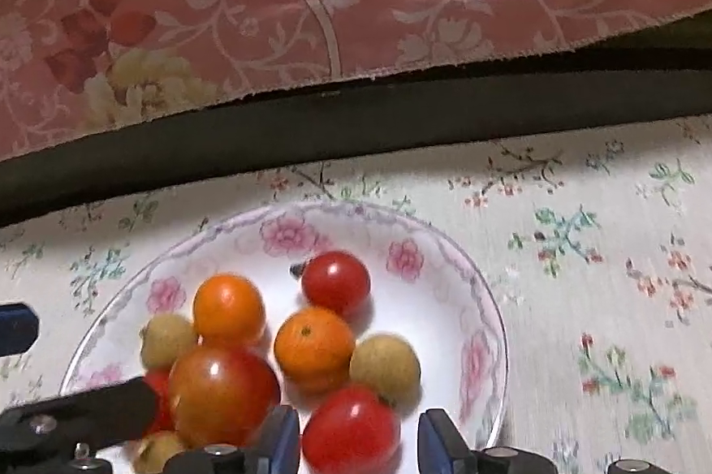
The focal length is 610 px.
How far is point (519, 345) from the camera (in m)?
0.226
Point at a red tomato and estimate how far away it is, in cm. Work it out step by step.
Position in the image: (351, 434)
Edge pixels: (315, 472), (384, 403)
Apparent size = √((384 − 315)² + (472 − 403)²) = 98 px
Physical size ≈ 3.3 cm
Depth = focal length × physical size ÷ apparent size = 610 × 3.3 ÷ 98 = 20.5 cm
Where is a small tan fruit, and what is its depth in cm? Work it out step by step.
Position in the image: (383, 361)
Edge pixels: (356, 347), (420, 385)
Apparent size = √((420 − 356)² + (385 − 347)²) = 74 px
Physical size ≈ 2.6 cm
Depth = focal length × physical size ÷ apparent size = 610 × 2.6 ÷ 74 = 21.4 cm
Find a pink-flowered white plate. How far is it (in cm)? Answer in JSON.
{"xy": [433, 299], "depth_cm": 22.9}
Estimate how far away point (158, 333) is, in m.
0.235
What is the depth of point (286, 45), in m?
0.282
